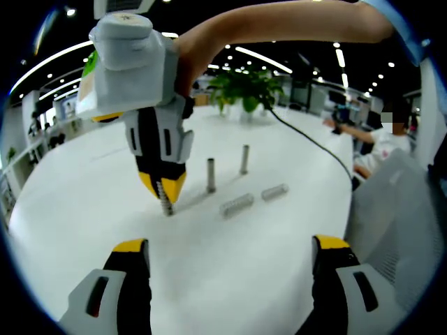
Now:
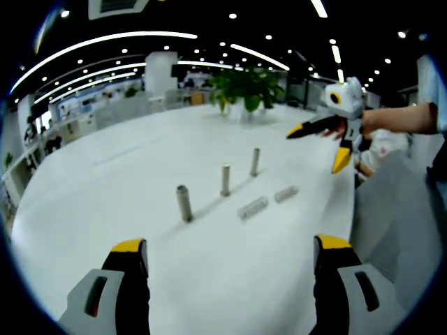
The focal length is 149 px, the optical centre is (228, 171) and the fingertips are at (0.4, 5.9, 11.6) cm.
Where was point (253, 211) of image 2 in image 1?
[237, 208]
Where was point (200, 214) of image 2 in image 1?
[182, 209]
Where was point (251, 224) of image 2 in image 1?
[236, 221]
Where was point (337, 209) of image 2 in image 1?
[332, 210]
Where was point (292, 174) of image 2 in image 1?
[285, 173]
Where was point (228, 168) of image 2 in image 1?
[212, 161]
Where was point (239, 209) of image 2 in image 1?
[223, 205]
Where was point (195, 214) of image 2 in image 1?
[177, 209]
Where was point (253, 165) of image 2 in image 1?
[243, 162]
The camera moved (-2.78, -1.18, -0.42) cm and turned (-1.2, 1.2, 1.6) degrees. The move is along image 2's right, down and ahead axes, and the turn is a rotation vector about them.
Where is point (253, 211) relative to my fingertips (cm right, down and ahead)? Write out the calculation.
Same point in image 1: (237, 208)
Lens distortion: small
Corrected for the turn = (237, 208) rotated by (1.2, -1.2, -1.6) degrees = (235, 204)
Shift in x = 235 - 253 = -18 px
Pixels from centre = 235 - 228 = 7 px
Depth = (focal length * move right - pixels from centre * move ahead) / shift = (149 * (-2.78) - 7 * (-0.42)) / (-18) = (-414.22 - (-2.94)) / (-18) = -411.28 / (-18) = 22.8 cm
Right of the camera ≈ 4.0 cm
Down from the camera ≈ 6.5 cm
From the fingertips = (right, down, depth) - fingertips = (4.0, 6.5, 22.8) - (0.4, 5.9, 11.6) = (3.6, 0.6, 11.2) cm
Between the fingers? no
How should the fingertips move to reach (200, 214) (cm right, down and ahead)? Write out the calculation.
Same point in image 1: (182, 209)
Lens distortion: small
Corrected for the turn = (182, 209) rotated by (1.2, -1.2, -1.6) degrees = (180, 207)
Shift in x = 180 - 200 = -20 px
Pixels from centre = 180 - 228 = -48 px
Depth = (focal length * move right - pixels from centre * move ahead) / shift = (149 * (-2.78) - (-48) * (-0.42)) / (-20) = (-414.22 - 20.16) / (-20) = -434.38 / (-20) = 21.7 cm
Right of the camera ≈ -4.3 cm
Down from the camera ≈ 6.6 cm
From the fingertips = (right, down, depth) - fingertips = (-4.3, 6.6, 21.7) - (0.4, 5.9, 11.6) = (-4.7, 0.7, 10.1) cm
Between the fingers? no
